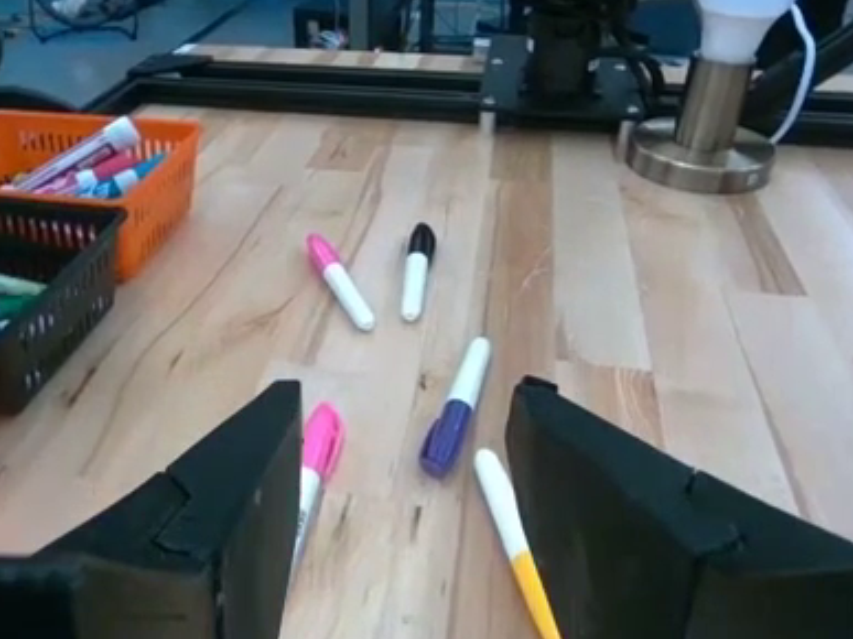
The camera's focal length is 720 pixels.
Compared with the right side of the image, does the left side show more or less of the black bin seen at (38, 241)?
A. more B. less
A
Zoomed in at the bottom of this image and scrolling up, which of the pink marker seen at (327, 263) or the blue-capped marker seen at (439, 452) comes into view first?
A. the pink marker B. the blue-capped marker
B
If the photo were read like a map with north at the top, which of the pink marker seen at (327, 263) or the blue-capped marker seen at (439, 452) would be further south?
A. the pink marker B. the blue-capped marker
B
